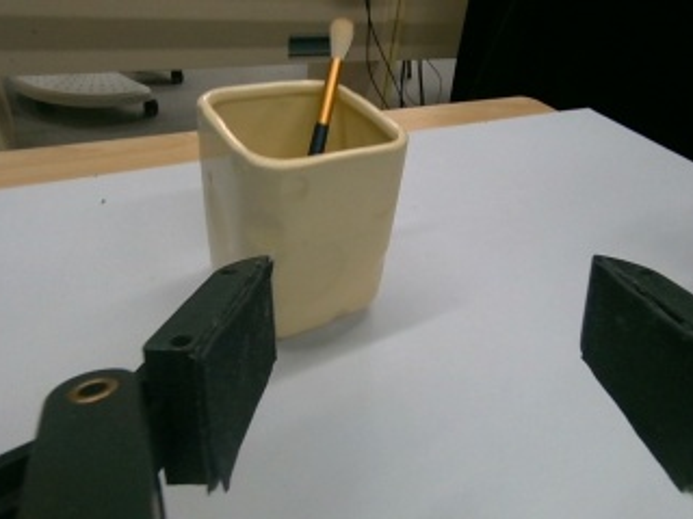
<question>how far the brush @ (x=328, y=83) from the cup @ (x=302, y=195)
[inches] Answer in JSON.</question>
<answer>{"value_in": 3.4}</answer>
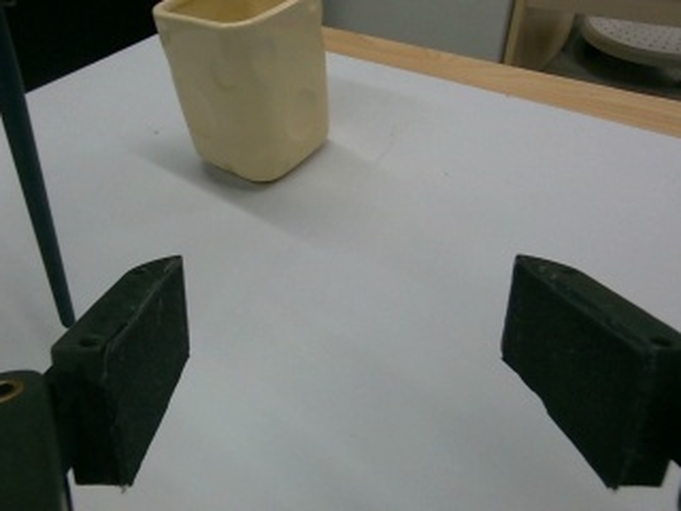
<question>how far the spot at pixel (x=565, y=105) from the cup @ (x=243, y=86)
[inches] Answer in JSON.</question>
<answer>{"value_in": 11.1}</answer>
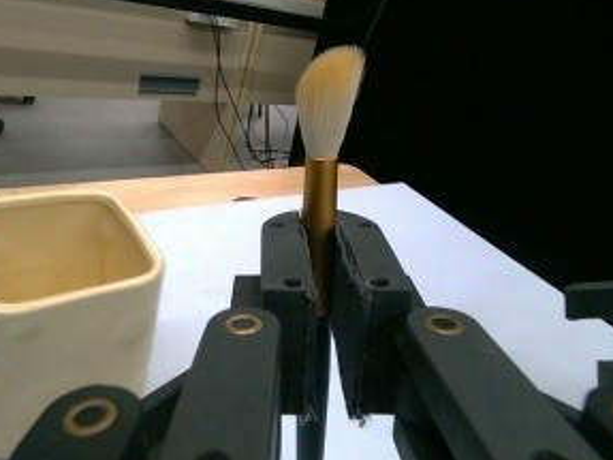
<question>how far the make-up brush @ (x=327, y=101) from the spot at pixel (x=20, y=178)
[inches] Answer in JSON.</question>
<answer>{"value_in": 61.9}</answer>
